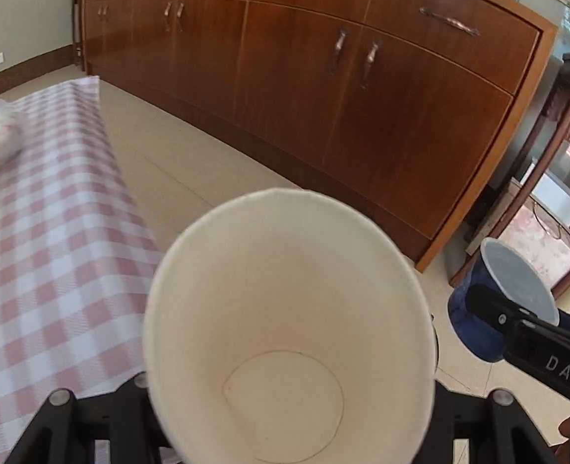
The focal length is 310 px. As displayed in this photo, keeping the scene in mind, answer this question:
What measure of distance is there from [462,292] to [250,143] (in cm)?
95.4

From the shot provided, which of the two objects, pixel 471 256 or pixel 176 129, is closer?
pixel 471 256

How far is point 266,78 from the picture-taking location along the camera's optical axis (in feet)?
2.740

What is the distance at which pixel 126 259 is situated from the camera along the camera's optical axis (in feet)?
0.561

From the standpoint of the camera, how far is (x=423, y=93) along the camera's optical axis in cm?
59.2

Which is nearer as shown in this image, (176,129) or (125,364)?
(125,364)

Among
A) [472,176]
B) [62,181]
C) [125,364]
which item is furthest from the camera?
[472,176]

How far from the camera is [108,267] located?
15.5 centimetres

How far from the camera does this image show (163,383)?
0.196ft

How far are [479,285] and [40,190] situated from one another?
0.321 metres

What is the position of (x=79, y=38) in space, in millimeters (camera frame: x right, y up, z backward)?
(-1433, 1391, -1443)

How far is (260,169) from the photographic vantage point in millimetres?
1031

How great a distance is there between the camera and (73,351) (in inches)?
4.56

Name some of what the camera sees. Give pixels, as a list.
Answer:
- white paper cup (288,352)

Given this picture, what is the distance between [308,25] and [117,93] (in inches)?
48.72

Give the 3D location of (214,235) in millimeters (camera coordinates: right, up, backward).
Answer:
(-19, -1, -79)

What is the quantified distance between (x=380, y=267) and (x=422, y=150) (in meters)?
0.700

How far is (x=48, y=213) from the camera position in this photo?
17.2 cm
